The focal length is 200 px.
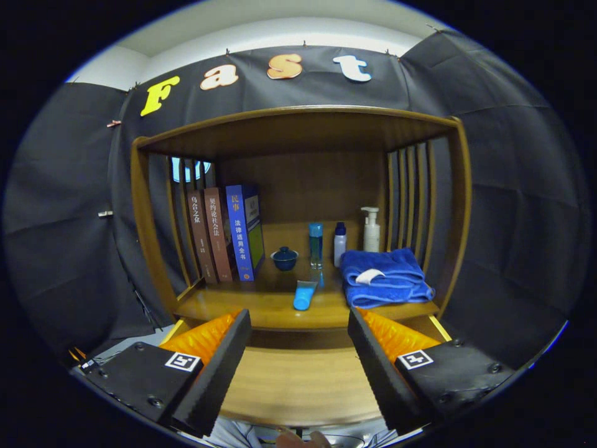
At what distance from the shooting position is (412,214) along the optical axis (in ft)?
1.528

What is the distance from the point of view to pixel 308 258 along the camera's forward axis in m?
0.611

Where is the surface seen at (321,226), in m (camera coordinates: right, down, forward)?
(0.057, 0.008, 0.515)

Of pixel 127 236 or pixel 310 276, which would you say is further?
pixel 127 236

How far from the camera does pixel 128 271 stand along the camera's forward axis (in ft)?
3.280

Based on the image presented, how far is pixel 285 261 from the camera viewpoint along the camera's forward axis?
51.3cm

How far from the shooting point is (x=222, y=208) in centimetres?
46.3

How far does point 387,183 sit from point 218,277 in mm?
580

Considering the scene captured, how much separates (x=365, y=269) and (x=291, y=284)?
18.2 cm

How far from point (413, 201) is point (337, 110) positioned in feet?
1.119

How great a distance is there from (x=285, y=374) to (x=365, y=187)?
593 mm

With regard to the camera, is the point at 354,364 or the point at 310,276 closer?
the point at 354,364

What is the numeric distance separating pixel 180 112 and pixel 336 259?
1.294 meters

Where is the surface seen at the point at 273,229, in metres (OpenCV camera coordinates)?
(-0.079, 0.018, 0.631)

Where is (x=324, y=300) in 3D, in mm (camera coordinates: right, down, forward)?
(52, 177, 381)

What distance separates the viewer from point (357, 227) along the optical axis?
2.014ft

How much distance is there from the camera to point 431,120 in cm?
23.2

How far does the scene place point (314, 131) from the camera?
363 millimetres

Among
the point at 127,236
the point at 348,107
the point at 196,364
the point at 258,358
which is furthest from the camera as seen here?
the point at 127,236

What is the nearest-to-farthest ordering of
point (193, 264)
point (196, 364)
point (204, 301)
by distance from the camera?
point (196, 364)
point (204, 301)
point (193, 264)

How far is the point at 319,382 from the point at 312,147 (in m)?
0.610

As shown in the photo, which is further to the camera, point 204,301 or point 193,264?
point 193,264

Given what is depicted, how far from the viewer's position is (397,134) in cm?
35.1
